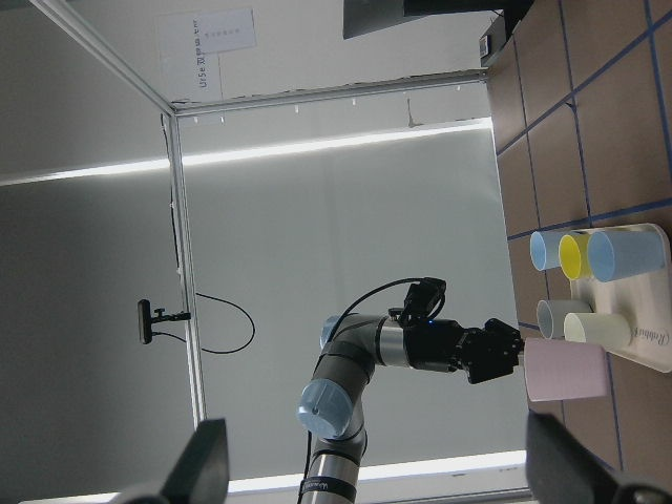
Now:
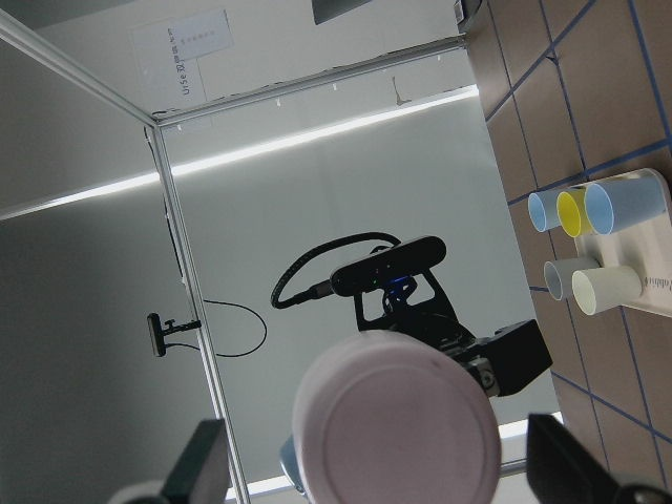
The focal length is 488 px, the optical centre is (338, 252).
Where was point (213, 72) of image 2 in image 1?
[233, 70]
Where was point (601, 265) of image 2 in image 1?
[593, 310]
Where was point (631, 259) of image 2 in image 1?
[624, 309]
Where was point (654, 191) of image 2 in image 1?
[655, 246]
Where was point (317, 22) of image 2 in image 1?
[345, 36]
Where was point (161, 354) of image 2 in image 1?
[146, 341]
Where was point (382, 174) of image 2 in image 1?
[386, 192]
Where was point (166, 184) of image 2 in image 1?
[175, 173]
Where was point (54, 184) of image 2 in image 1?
[59, 157]
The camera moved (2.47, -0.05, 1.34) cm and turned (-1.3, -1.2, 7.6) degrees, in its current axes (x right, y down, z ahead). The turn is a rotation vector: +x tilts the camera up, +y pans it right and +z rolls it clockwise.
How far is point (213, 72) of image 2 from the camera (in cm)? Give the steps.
Same point in image 1: (233, 70)
Lens distortion: small
With the camera's turn undone = (233, 70) rotated by (1.3, 1.2, -7.6) degrees = (219, 73)
Shift in x = 219 - 213 = 6 px, too small to triangulate
Depth by eye ≈ 260.9 cm
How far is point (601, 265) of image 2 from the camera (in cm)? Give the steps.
Same point in image 1: (593, 310)
Lens distortion: small
With the camera's turn undone = (593, 310) rotated by (1.3, 1.2, -7.6) degrees = (610, 264)
Shift in x = 610 - 601 = 9 px, too small to triangulate
Depth by eye ≈ 90.4 cm
